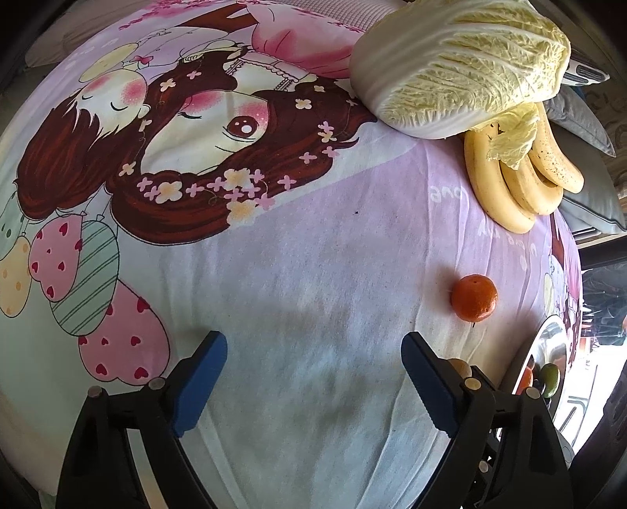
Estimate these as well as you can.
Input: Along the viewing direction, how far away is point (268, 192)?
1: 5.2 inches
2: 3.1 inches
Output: 1: 5.2 inches
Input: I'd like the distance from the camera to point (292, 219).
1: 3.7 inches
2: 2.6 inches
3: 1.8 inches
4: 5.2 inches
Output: 4: 5.2 inches
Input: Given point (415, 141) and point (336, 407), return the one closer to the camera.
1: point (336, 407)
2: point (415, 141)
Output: 1: point (336, 407)
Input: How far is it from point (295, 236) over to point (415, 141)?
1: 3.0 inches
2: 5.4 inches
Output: 2: 5.4 inches
